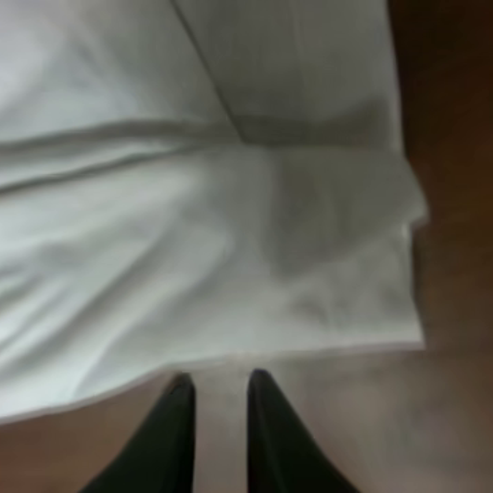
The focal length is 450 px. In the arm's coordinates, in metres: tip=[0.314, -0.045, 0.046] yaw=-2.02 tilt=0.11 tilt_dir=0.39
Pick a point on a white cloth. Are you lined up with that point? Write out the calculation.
White cloth: at (106, 204)
Where the gripper would land: (236, 286)
Offset right in the picture: about -0.043 m
Offset up in the picture: about 0.027 m
Picture right, in the arm's axes = (cos(yaw), sin(yaw)) = (cos(-2.02), sin(-2.02)) = (-0.434, -0.901)
Picture up, in the arm's axes = (-sin(yaw), cos(yaw)) = (0.901, -0.434)
Move = offset right * picture right + offset up * picture up = -0.043 * (-0.434, -0.901) + 0.027 * (0.901, -0.434) = (0.043, 0.027) m
Goal = tip + move = (0.314, -0.045) + (0.043, 0.027) = (0.357, -0.018) m
Distance to move = sqrt(0.043^2 + 0.027^2) = 0.051 m
Lined up (within 0.02 m)? 0.051 >= 0.02, so no
